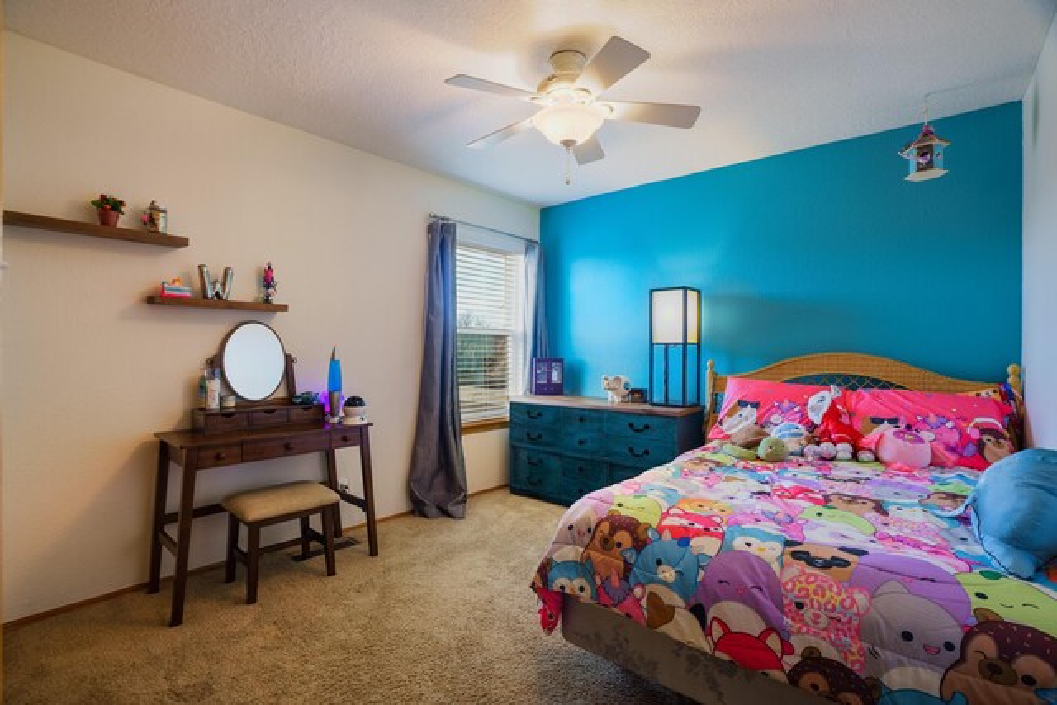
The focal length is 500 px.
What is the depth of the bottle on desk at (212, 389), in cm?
260.4
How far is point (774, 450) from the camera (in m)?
2.54
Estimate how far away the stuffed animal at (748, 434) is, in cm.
278.7
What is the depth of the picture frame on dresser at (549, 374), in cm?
435.9
